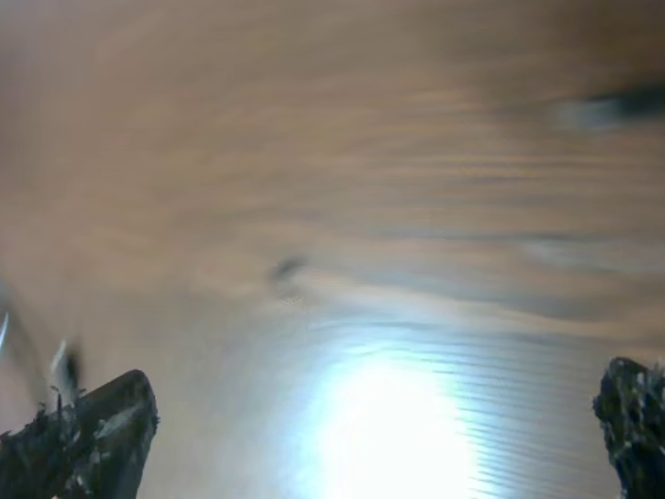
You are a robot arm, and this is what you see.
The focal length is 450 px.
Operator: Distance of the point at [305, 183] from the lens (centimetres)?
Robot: 24.8 cm.
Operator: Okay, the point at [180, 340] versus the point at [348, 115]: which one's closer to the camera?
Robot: The point at [348, 115].
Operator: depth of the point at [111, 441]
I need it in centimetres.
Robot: 8.5 cm.
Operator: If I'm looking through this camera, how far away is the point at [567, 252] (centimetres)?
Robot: 20.1 cm.
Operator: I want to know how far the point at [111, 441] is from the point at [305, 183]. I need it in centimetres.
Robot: 18.0 cm.
